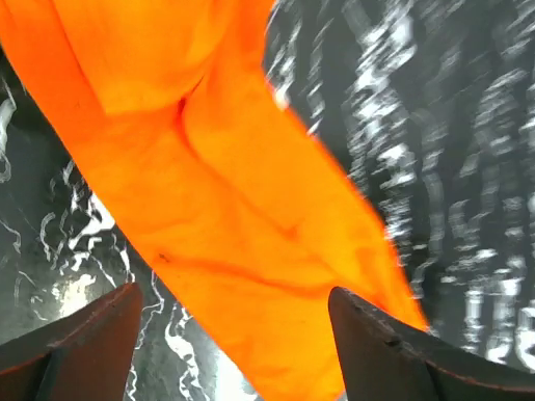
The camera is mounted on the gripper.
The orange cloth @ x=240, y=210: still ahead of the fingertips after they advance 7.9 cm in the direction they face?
yes

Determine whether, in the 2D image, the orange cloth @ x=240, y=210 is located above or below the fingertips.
above

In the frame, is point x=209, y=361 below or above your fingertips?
below

